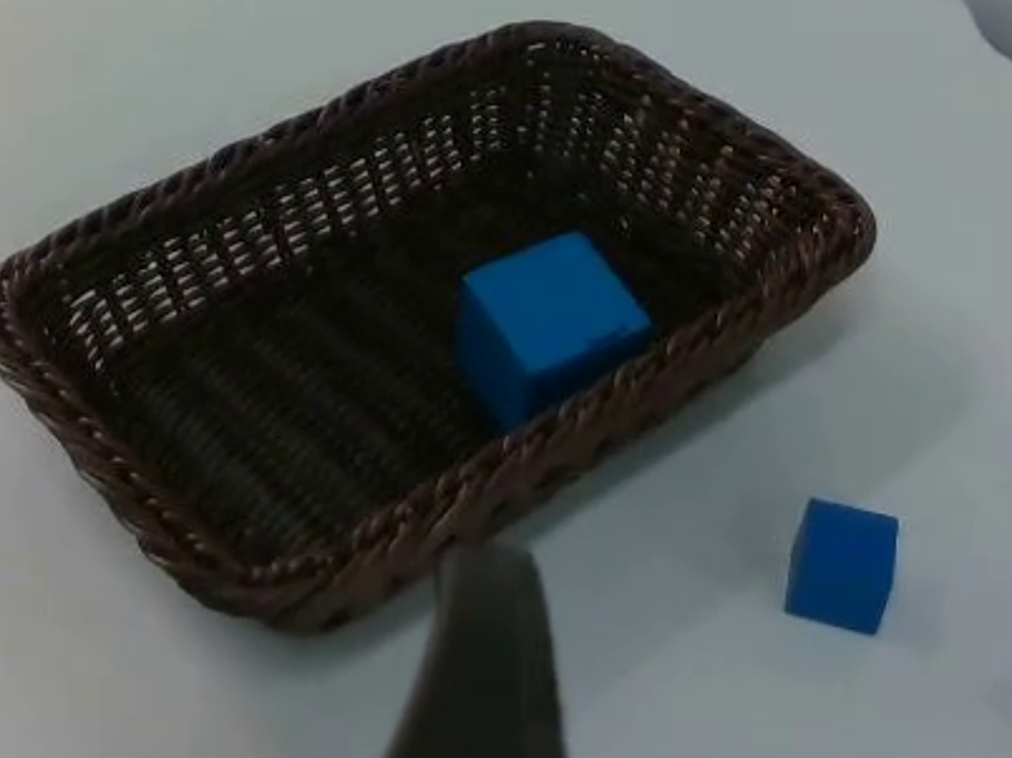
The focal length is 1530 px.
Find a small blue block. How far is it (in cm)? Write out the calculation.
Location: (844, 552)
Endpoints: (828, 624), (856, 509)
Size in the image = √((856 − 828)² + (624 − 509)²) = 118 px
Real size ≈ 3.9 cm
Distance = focal length × real size / size in the image = 1530 × 3.9 / 118 = 50.6 cm
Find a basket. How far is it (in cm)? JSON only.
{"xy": [230, 338], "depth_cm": 60.0}
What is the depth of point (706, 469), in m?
0.56
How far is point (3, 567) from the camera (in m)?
0.53
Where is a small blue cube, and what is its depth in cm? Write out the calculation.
Location: (547, 321)
Endpoints: (464, 372), (613, 273)
Size in the image = √((613 − 464)² + (372 − 273)²) = 179 px
Real size ≈ 6.6 cm
Distance = focal length × real size / size in the image = 1530 × 6.6 / 179 = 56.4 cm
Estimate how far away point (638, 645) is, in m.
0.51
